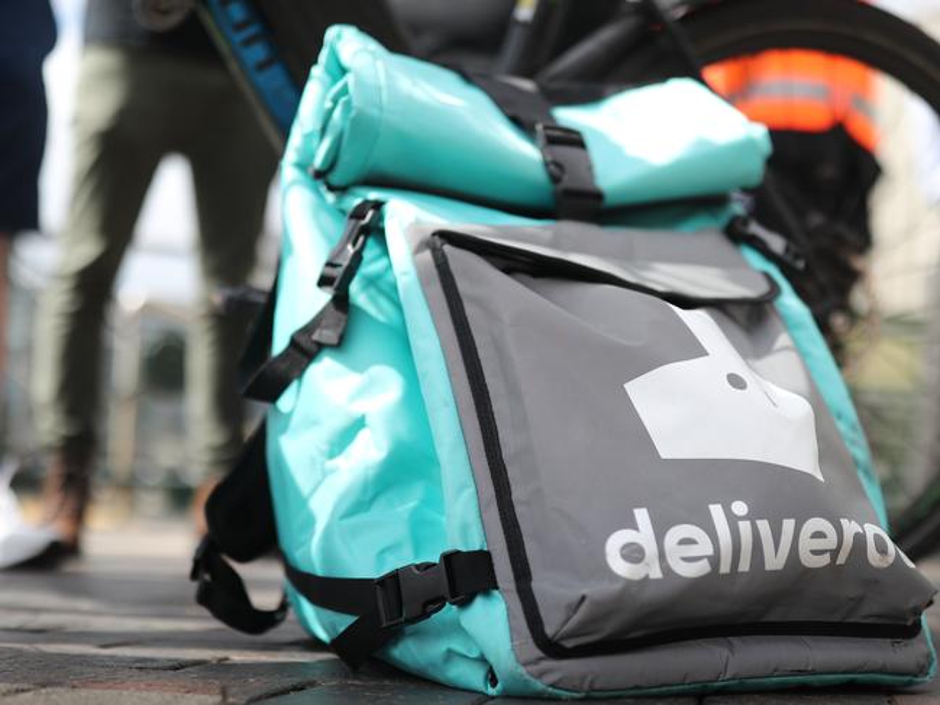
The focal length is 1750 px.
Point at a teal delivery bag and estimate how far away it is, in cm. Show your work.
Pixel: (552, 403)
Opposite edges: (291, 148), (917, 681)
Apparent size = sqrt((917 - 291)^2 + (681 - 148)^2) = 822 px
Physical size: about 58.2 cm
Distance = focal length * physical size / apparent size = 1750 * 58.2 / 822 = 123.9 cm
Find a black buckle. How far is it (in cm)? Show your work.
Pixel: (569, 171)
Opposite edges: (551, 125), (588, 219)
Apparent size = sqrt((588 - 551)^2 + (219 - 125)^2) = 101 px
Physical size: about 8.1 cm
Distance = focal length * physical size / apparent size = 1750 * 8.1 / 101 = 140.3 cm
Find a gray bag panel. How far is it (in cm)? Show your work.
Pixel: (642, 476)
Opposite edges: (412, 233), (916, 672)
Apparent size = sqrt((916 - 412)^2 + (672 - 233)^2) = 668 px
Physical size: about 45.3 cm
Distance = focal length * physical size / apparent size = 1750 * 45.3 / 668 = 118.7 cm
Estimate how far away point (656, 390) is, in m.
1.217
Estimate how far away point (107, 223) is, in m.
2.005
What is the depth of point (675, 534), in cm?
114.8
